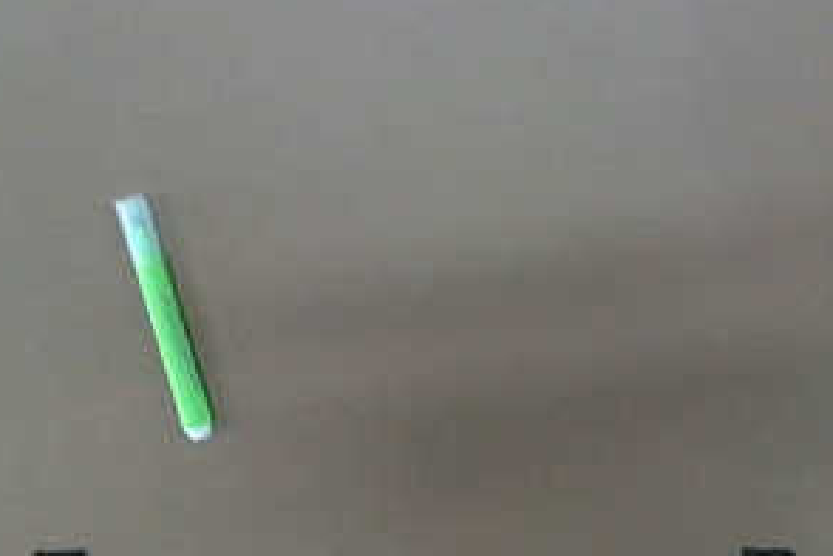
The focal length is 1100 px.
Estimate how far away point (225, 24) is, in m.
0.560
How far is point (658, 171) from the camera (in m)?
0.556
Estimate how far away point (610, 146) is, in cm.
55.6
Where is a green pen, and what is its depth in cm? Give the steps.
Location: (165, 319)
Edge pixels: (130, 195), (203, 440)
Apparent size = √((203 − 130)² + (440 − 195)²) = 256 px
Actual size ≈ 13.5 cm
Distance = focal length × actual size / apparent size = 1100 × 13.5 / 256 = 58.0 cm
